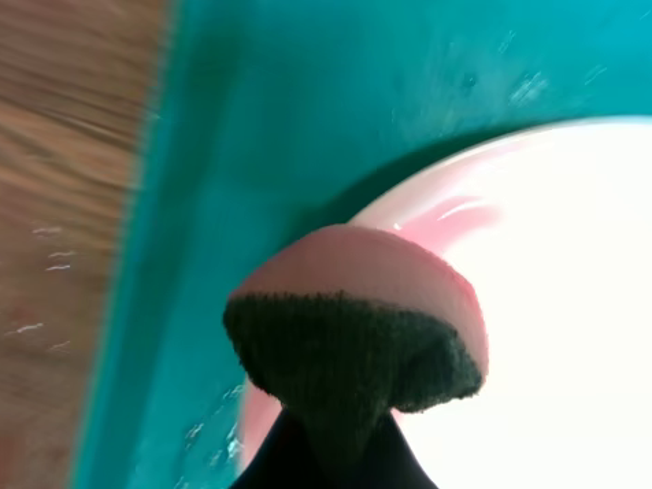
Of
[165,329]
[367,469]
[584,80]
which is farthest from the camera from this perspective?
[165,329]

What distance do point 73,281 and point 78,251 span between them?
0.010 m

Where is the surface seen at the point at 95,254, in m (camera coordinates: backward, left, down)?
(-0.137, 0.071, 0.003)

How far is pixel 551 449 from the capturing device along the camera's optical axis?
14.8cm

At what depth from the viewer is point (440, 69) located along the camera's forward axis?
11.9cm

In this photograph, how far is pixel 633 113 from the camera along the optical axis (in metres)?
0.120

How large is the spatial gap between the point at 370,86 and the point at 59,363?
0.434 ft

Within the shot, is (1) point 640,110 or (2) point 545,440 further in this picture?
(2) point 545,440

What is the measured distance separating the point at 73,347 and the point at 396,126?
124 millimetres

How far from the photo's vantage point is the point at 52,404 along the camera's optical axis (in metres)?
0.152

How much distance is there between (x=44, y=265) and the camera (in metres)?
0.138

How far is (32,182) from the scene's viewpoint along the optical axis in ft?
0.433

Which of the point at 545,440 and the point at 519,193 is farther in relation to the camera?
the point at 545,440

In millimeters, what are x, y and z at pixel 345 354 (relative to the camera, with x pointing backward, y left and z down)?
(-72, -3, 18)

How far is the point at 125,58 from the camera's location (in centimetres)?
12.2

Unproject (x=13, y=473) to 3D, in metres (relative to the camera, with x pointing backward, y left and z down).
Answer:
(-0.160, 0.112, 0.082)

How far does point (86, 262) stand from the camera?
0.138 m

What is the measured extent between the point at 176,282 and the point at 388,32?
9.4cm

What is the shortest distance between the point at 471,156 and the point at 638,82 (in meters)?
0.049

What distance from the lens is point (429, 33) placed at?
0.116 metres

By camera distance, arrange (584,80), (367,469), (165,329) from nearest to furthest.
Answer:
(367,469) < (584,80) < (165,329)

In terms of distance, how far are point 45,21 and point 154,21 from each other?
29 mm

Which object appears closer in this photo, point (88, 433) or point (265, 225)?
point (265, 225)
